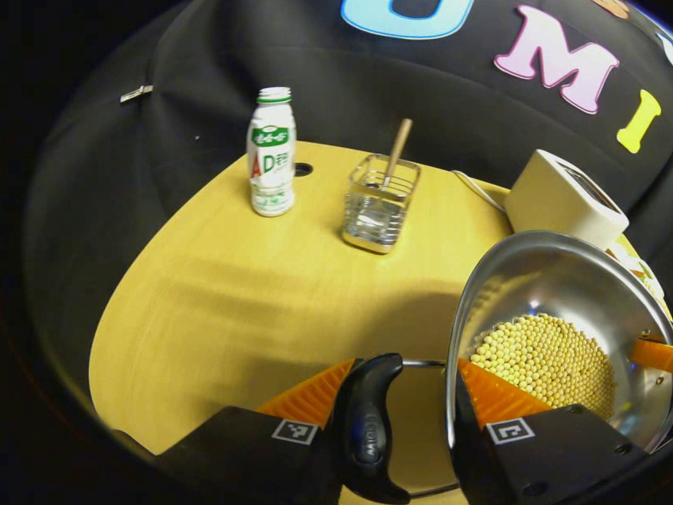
What's the distance to the surface at <542, 154> from the camera position? (Unit: cm) A rough figure will do. Roughly 32cm.
checking depth order, the surface at <541, 386> or the surface at <406, 406> nearer the camera? The surface at <541, 386>.
I'd like the distance from the camera to the surface at <427, 318>. (Unit: cm) A rough figure will do. Roughly 27cm.
Please tell me whether the surface at <354, 403> or the surface at <531, 291> is farther from the camera. The surface at <531, 291>.
I'd like the distance from the camera to the surface at <620, 305>. (Unit: cm) A rough figure will do. Roughly 13cm.
